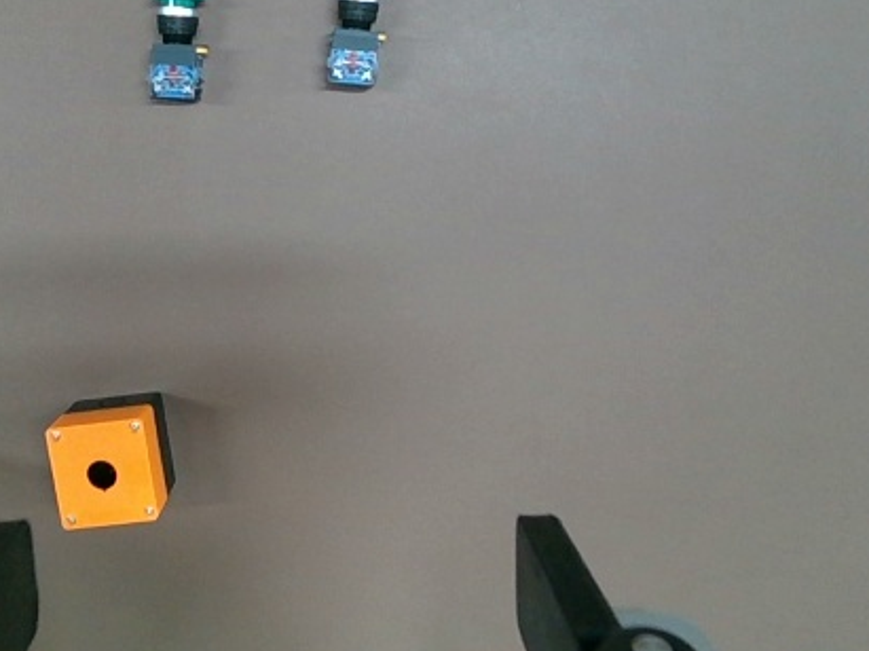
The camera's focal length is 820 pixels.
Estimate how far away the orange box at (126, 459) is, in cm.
59.1
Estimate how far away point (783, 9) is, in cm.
59.6
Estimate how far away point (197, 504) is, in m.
0.66
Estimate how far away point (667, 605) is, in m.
0.66
